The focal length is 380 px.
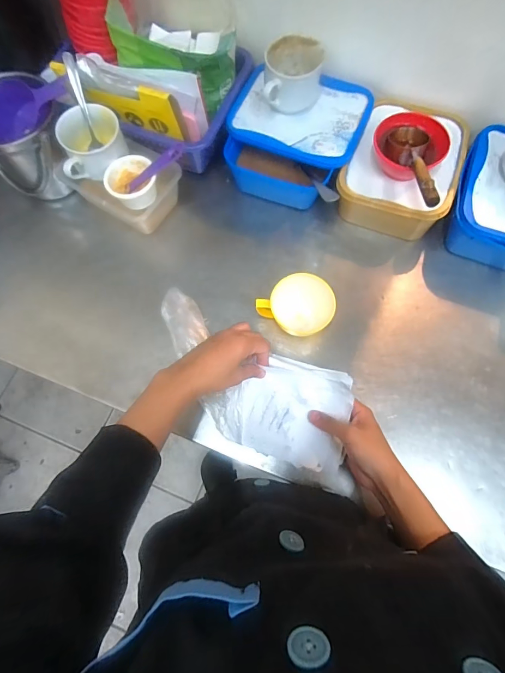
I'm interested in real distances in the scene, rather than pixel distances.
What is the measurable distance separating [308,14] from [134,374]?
57.7 centimetres

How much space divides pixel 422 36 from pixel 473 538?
2.166 ft

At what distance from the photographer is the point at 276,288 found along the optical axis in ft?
1.678

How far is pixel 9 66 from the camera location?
55.6cm

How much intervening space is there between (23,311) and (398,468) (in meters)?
0.569

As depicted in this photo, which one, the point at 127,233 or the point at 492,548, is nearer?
the point at 492,548

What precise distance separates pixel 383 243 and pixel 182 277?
12.75 inches

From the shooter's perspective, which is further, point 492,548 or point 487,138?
point 487,138

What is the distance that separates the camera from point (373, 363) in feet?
1.776

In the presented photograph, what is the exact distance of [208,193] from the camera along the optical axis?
63.7cm

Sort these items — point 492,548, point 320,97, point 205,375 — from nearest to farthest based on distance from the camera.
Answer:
1. point 205,375
2. point 492,548
3. point 320,97

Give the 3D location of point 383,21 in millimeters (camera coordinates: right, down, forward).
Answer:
(177, -424, 509)

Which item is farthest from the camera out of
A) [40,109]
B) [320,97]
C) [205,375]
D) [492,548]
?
[320,97]

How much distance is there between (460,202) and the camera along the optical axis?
1.748ft

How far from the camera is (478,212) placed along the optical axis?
533 millimetres

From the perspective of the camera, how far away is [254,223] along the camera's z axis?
0.612 meters

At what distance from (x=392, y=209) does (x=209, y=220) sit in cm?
28.0

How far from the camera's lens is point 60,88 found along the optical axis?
0.548 m

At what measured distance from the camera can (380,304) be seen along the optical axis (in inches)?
22.39

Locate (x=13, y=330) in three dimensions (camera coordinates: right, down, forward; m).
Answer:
(-0.362, -0.009, 0.572)

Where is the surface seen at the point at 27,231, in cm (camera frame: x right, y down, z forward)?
(-37.8, -17.6, 63.4)

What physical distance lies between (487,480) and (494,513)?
0.039 meters
